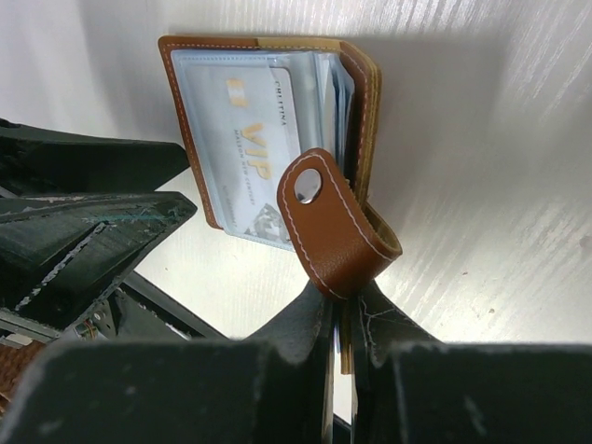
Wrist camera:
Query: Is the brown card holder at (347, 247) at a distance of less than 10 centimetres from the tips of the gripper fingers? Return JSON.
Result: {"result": true}
